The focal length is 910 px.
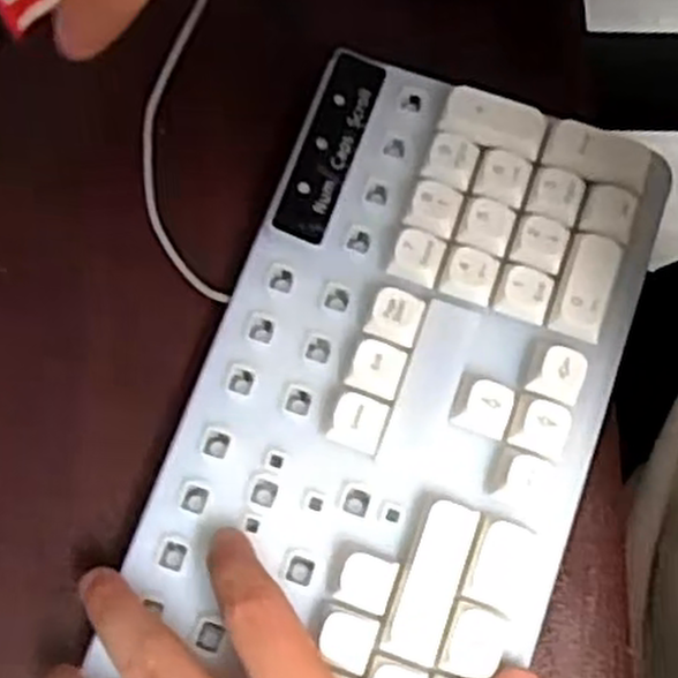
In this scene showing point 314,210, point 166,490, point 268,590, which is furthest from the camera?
point 314,210

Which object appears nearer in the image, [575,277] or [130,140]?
[575,277]

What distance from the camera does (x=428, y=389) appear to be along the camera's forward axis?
11.87 inches

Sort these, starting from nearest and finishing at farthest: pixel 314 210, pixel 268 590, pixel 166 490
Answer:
pixel 268 590 < pixel 166 490 < pixel 314 210

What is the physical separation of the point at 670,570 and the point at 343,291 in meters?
0.17

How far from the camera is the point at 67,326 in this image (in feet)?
1.09

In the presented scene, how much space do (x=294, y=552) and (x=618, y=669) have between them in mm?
111

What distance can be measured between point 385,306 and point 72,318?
0.388ft

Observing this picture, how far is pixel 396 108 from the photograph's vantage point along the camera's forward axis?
334 millimetres

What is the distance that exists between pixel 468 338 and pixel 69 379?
0.14m

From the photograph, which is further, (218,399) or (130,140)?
(130,140)

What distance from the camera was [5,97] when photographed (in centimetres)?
34.3

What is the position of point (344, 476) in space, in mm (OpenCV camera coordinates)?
(2, 44, 290)

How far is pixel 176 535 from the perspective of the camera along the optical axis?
11.07 inches

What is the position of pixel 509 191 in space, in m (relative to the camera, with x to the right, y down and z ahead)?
(0.057, -0.049, 0.319)

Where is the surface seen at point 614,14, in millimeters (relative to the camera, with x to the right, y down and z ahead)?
(353, -416, 1255)

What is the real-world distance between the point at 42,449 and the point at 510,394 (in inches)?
6.40

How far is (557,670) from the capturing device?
0.29m

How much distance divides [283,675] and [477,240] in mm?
158

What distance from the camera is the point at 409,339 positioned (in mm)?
302

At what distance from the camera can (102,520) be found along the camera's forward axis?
11.98 inches

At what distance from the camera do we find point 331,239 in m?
0.32

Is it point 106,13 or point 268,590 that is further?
point 106,13
